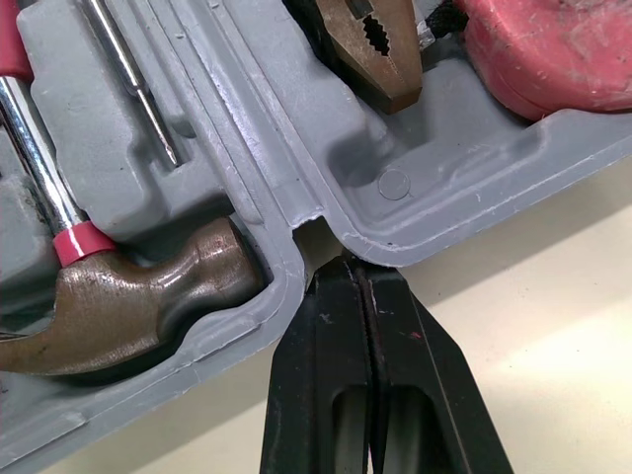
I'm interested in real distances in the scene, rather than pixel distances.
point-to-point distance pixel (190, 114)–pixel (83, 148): 2.8 centimetres.
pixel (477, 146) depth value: 10.2 centimetres.
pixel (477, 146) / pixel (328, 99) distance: 4.3 centimetres.
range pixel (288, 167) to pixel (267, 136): 0.9 centimetres.
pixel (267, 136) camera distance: 8.8 centimetres.
